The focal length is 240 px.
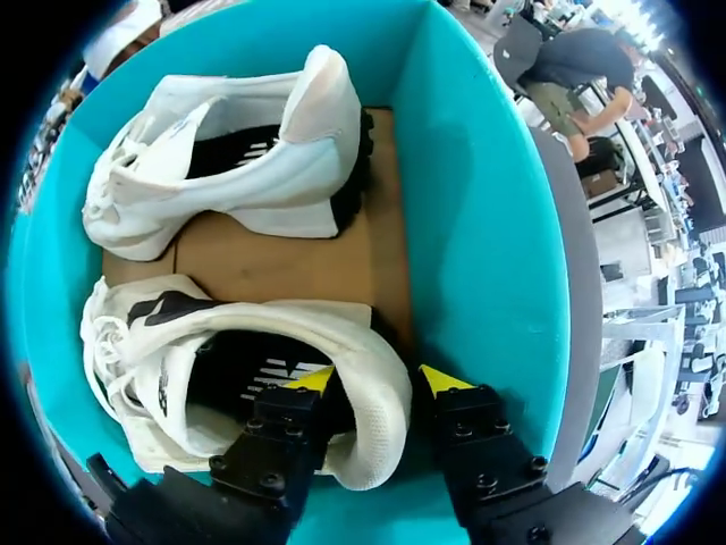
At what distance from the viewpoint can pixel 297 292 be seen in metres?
0.172

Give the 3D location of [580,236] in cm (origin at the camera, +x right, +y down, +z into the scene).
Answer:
(28.2, -6.0, 24.3)

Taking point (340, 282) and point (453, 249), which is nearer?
point (453, 249)

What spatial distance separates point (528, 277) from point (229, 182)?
0.127 m

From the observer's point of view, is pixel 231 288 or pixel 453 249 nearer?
pixel 453 249

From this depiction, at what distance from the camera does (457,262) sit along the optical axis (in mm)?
116

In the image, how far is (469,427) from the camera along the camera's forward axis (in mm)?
64

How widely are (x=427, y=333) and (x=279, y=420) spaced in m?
0.114

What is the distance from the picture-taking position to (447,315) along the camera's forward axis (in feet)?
0.425

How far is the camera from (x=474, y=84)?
7.4 cm

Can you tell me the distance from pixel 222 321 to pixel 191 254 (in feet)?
0.442

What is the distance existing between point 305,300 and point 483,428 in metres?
0.143

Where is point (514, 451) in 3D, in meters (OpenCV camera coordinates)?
(0.041, 0.052, 0.050)

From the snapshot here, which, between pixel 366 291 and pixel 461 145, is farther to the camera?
pixel 366 291

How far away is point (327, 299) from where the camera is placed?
17.5cm

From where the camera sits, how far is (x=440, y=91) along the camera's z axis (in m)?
0.103

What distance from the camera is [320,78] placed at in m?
0.066
